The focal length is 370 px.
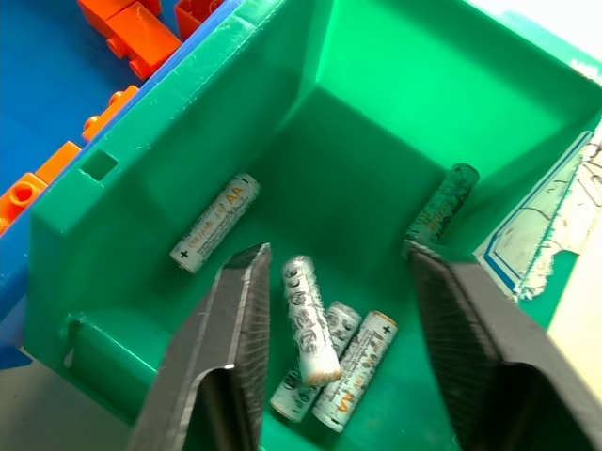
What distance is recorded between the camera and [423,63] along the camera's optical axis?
0.546ft

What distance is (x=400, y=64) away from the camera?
0.570ft

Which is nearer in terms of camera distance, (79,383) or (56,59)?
(79,383)

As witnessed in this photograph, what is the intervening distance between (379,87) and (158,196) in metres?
0.13

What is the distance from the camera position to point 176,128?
4.13 inches

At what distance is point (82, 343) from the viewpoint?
10.7cm

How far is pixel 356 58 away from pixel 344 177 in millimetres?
59

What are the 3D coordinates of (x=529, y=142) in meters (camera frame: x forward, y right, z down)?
(0.166, 0.105, -0.038)

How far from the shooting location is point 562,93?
0.14 m

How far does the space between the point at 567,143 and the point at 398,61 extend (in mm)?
79

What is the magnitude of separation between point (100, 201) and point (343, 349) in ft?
0.37

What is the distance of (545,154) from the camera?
156mm

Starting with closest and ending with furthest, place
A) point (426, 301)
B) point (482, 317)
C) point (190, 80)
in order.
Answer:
point (482, 317) < point (426, 301) < point (190, 80)

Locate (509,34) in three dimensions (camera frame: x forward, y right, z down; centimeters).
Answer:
(13.9, 8.1, -7.3)

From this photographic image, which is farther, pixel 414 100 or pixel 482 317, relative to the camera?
pixel 414 100

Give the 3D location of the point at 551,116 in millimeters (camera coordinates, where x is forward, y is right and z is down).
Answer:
(152, 106, -45)

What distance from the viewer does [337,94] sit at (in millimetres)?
210

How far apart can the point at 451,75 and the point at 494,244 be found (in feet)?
0.26

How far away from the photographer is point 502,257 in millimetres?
123

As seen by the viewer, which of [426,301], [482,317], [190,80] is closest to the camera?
[482,317]

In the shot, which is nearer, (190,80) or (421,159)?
(190,80)

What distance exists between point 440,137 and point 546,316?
0.12m

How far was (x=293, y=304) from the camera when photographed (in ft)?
0.49
